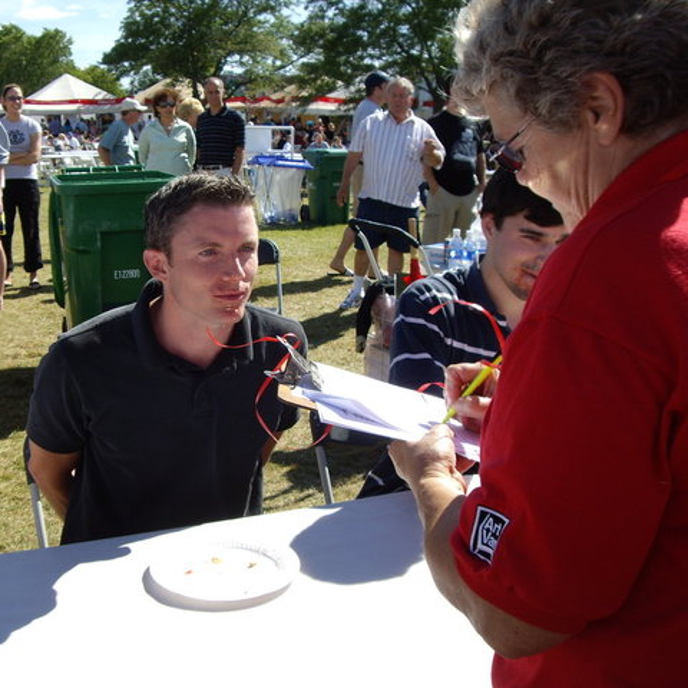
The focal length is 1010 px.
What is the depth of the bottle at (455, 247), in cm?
491.4
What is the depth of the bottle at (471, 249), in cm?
466.8
